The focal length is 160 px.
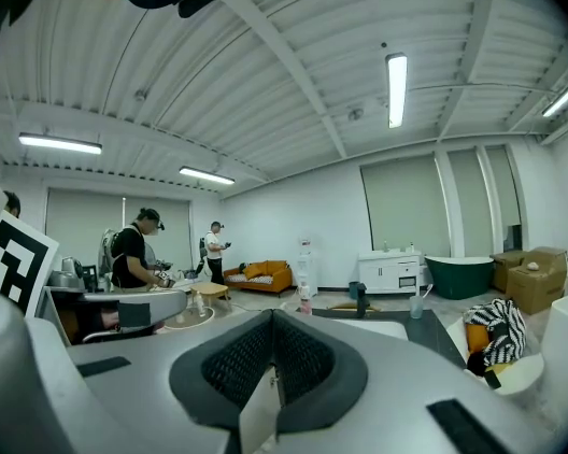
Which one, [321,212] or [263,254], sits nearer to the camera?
[321,212]

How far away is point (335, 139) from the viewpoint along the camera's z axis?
2304 mm

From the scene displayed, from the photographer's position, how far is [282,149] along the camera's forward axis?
9.048ft

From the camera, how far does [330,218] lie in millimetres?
3188

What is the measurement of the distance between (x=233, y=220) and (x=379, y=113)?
4046 mm

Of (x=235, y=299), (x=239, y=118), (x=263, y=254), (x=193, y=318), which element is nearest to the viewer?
(x=193, y=318)

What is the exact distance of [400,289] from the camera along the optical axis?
2.135 m

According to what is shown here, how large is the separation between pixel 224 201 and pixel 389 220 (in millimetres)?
4258

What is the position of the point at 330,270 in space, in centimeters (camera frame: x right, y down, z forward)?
(94.7, 87.1, 314.7)

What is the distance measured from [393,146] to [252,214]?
11.248ft

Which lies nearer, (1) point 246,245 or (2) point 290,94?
(2) point 290,94

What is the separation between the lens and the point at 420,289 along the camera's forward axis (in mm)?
2271

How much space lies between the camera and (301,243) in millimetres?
3145

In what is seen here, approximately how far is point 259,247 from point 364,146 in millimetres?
3182

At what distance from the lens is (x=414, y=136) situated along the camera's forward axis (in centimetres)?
222.8

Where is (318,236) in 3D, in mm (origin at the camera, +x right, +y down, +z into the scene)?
(718, 185, 3291)

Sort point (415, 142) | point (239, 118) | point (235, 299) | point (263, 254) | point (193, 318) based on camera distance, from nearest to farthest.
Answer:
1. point (193, 318)
2. point (239, 118)
3. point (415, 142)
4. point (235, 299)
5. point (263, 254)

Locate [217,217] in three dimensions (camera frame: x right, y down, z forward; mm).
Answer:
(-1964, -282, 4601)

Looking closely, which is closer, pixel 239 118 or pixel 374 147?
pixel 239 118

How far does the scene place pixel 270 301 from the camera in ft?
9.521

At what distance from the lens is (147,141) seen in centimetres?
157.3

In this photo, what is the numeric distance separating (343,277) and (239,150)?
3.033 m

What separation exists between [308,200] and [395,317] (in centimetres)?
294.4
